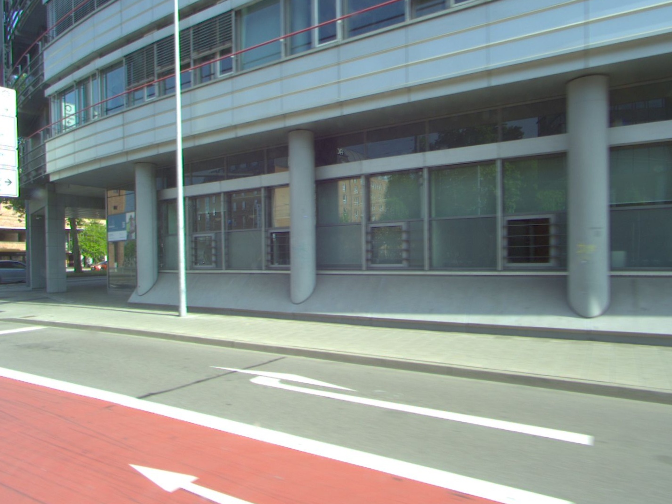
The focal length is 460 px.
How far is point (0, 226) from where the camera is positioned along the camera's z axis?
63136mm

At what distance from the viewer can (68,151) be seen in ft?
52.1

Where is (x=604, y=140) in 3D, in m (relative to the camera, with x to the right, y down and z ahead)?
(4.48, -1.78, 7.87)

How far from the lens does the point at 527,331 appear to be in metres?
8.24

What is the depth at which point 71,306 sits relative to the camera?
14632 mm

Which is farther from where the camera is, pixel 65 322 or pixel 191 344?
pixel 65 322

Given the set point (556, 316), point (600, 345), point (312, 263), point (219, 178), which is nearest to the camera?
point (600, 345)

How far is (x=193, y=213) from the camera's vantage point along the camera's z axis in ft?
46.1

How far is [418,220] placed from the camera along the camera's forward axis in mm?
10224

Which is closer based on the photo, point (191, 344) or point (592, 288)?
point (592, 288)

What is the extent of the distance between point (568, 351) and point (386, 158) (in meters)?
5.36

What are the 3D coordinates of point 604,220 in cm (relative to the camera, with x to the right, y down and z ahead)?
(447, -50, 782)

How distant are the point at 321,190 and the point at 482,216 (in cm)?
412

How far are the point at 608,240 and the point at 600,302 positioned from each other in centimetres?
102

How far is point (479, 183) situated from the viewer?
9822mm

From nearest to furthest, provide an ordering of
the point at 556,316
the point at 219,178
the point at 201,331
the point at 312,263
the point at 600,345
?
the point at 600,345 → the point at 556,316 → the point at 201,331 → the point at 312,263 → the point at 219,178

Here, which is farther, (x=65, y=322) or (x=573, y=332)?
(x=65, y=322)

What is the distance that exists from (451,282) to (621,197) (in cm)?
338

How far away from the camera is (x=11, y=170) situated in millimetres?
16960

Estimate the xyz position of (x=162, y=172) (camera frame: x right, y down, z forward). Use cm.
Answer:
(-559, -246, 1479)

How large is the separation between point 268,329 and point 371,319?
2162 mm

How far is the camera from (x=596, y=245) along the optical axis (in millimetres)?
7836

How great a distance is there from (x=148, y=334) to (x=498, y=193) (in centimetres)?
764
